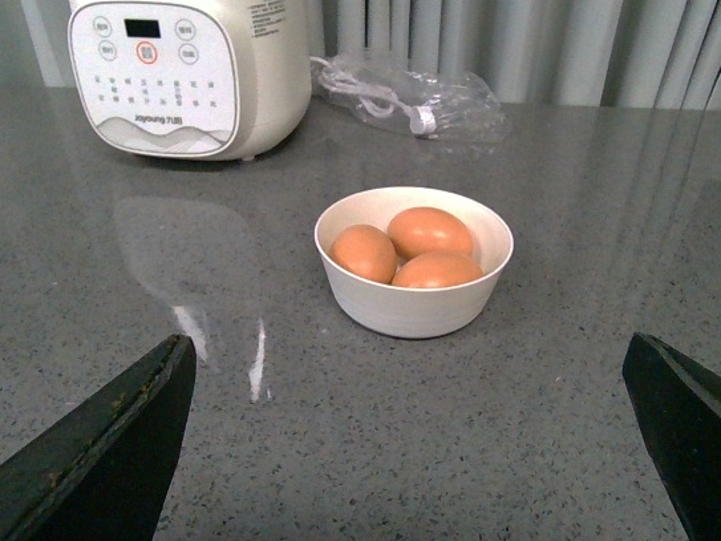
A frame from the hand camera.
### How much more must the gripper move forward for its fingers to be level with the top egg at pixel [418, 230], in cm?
21.9 centimeters

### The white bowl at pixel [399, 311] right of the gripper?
yes

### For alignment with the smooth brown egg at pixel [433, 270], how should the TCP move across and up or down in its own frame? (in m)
right by 0.034 meters, then down by 0.095 meters

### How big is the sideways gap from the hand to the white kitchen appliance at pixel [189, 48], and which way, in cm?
left by 14.7 centimeters

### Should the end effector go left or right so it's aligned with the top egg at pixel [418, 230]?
right

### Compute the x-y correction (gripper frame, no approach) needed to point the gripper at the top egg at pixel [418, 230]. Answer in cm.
right by 3.1 centimeters, then down by 10.0 centimeters

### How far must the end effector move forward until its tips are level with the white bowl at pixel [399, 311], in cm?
15.0 centimeters

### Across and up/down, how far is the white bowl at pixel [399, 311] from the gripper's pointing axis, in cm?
right by 1.4 centimeters, then down by 11.1 centimeters

